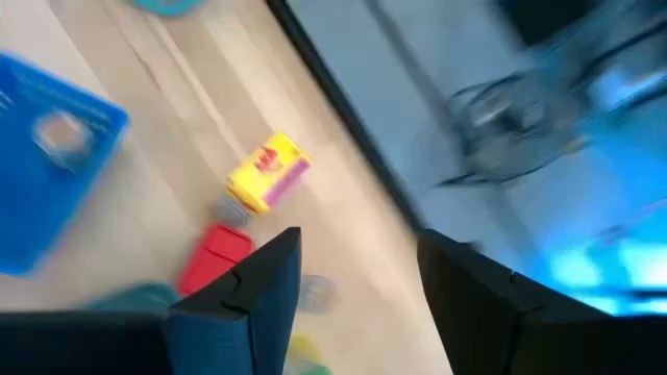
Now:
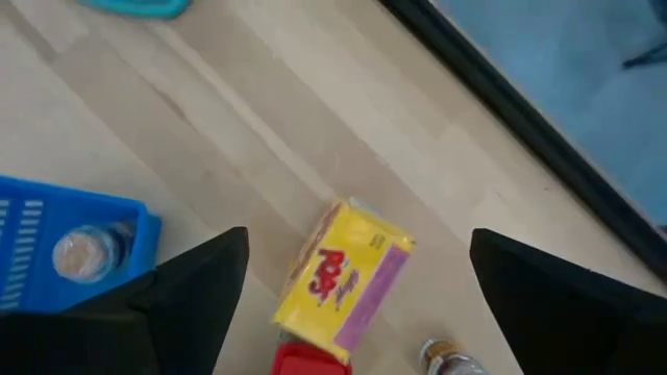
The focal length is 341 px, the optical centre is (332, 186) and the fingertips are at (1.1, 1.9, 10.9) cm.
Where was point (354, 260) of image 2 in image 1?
[281, 157]
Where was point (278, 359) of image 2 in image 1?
[210, 231]
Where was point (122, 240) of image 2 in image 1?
[99, 134]
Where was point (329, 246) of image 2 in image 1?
[269, 146]
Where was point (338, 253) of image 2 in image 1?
[273, 151]
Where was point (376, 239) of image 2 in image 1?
[295, 151]
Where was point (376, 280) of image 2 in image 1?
[291, 171]
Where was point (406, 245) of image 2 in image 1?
[309, 160]
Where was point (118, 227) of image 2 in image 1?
[97, 126]
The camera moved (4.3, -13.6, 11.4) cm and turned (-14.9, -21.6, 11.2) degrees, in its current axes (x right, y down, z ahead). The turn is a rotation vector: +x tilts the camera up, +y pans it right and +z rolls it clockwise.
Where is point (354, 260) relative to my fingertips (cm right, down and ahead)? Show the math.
Same point in image 1: (281, 157)
Lens distortion: small
Corrected for the turn = (281, 157) rotated by (14.9, 21.6, -11.2) degrees = (398, 60)
Disparity in y = 60 − 260 = -200 px
Pixels from centre = 60 − 186 = -126 px
Depth = (focal length × move down − pixels from centre × move ahead) ÷ disparity = (341 × (-13.6) − (-126) × 11.4) ÷ (-200) = (-4637.6 − (-1436.4)) ÷ (-200) = -3201.2 ÷ (-200) = 16.0 cm
Right of the camera = (x − centre x) × depth ÷ focal length = (354 − 332) × 16.0 ÷ 341 = 1.0 cm
Down from the camera = (y − centre y) × depth ÷ focal length = (260 − 186) × 16.0 ÷ 341 = 3.5 cm
Offset = (right, down, depth) − fingertips = (1.0, 3.5, 16.0) − (1.1, 1.9, 10.9) = (-0.1, 1.6, 5.1) cm
Would closing now pinch that exact spot? no
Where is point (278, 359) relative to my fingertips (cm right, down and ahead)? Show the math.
Same point in image 1: (210, 231)
Lens distortion: small
Corrected for the turn = (210, 231) rotated by (14.9, 21.6, -11.2) degrees = (345, 151)
Disparity in y = 151 − 359 = -208 px
Pixels from centre = 151 − 186 = -35 px
Depth = (focal length × move down − pixels from centre × move ahead) ÷ disparity = (341 × (-13.6) − (-35) × 11.4) ÷ (-208) = (-4637.6 − (-399)) ÷ (-208) = -4238.6 ÷ (-208) = 20.4 cm
Right of the camera = (x − centre x) × depth ÷ focal length = (278 − 332) × 20.4 ÷ 341 = -3.2 cm
Down from the camera = (y − centre y) × depth ÷ focal length = (359 − 186) × 20.4 ÷ 341 = 10.3 cm
Offset = (right, down, depth) − fingertips = (-3.2, 10.3, 20.4) − (1.1, 1.9, 10.9) = (-4.3, 8.4, 9.5) cm
Would closing now pinch that exact spot? no
